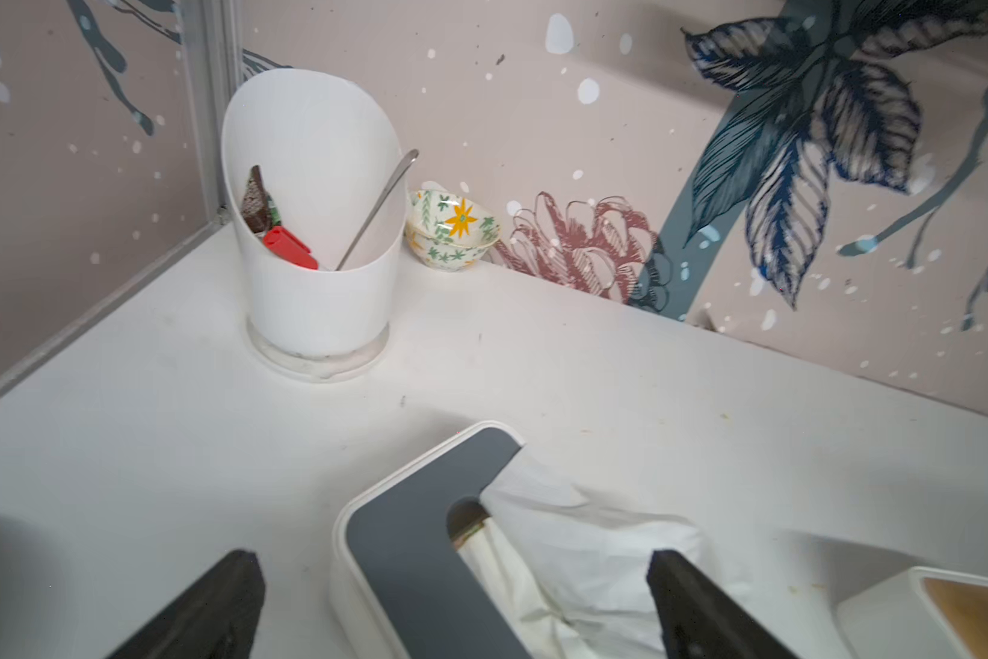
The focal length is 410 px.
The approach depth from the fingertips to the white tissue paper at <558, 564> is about 6.4 centimeters.
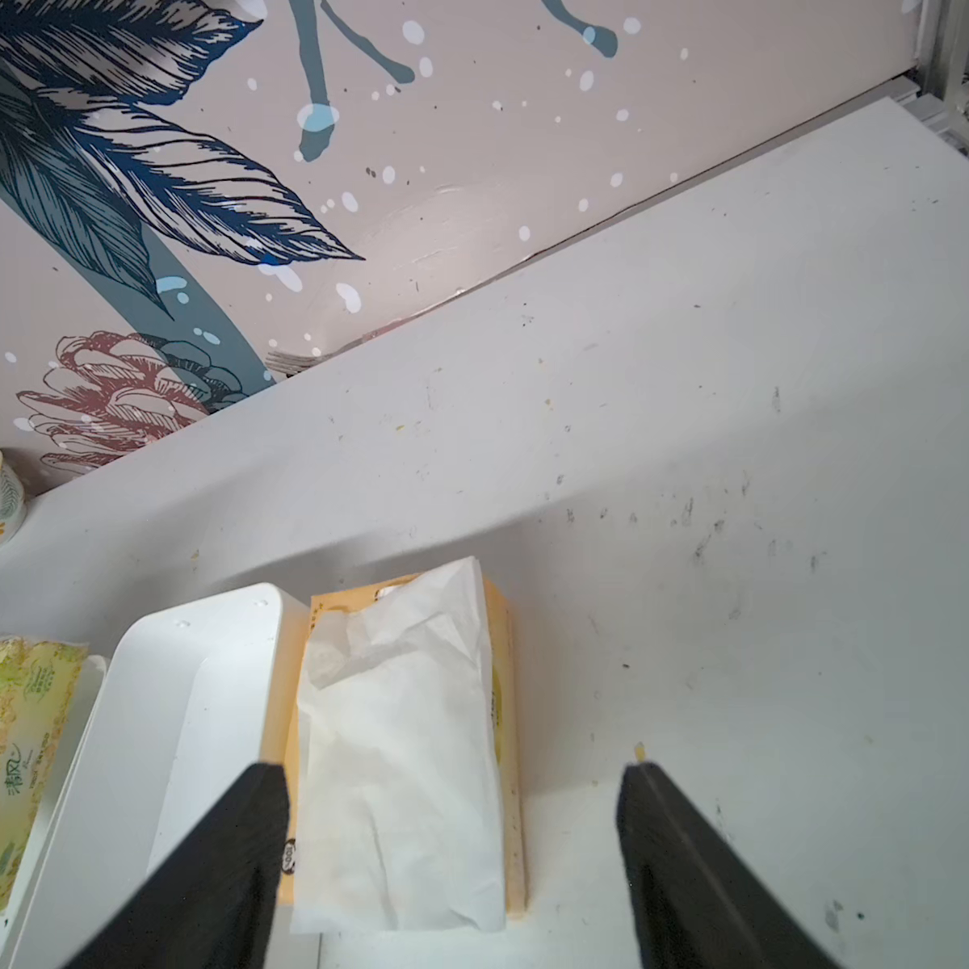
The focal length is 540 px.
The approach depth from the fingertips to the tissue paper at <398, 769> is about 7.7 centimeters.
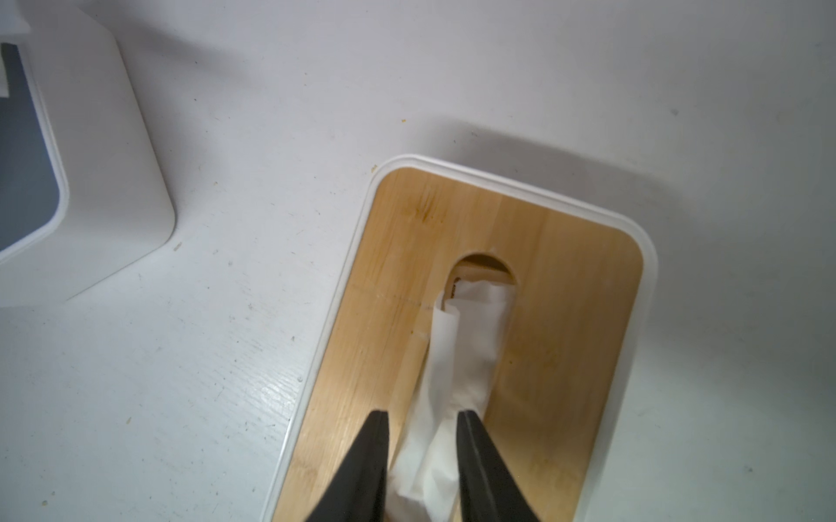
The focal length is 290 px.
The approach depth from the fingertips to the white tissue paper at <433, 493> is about 0.6 centimeters.
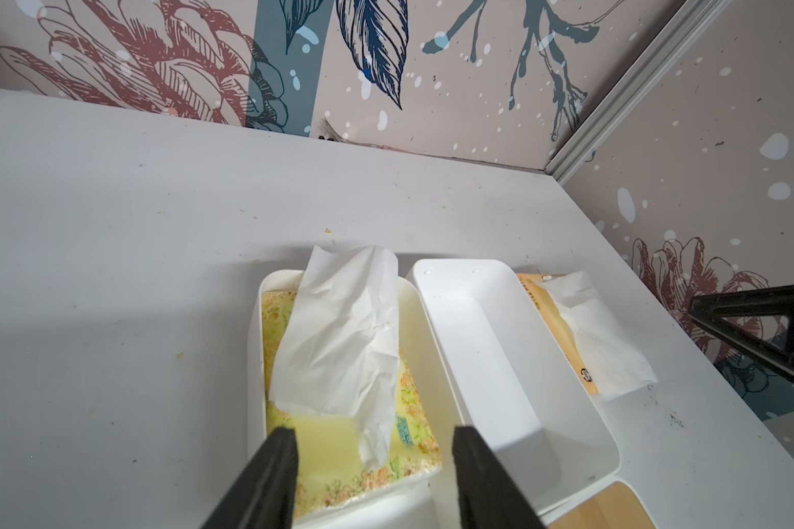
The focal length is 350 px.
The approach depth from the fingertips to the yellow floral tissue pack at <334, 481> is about 4.6 centimeters.
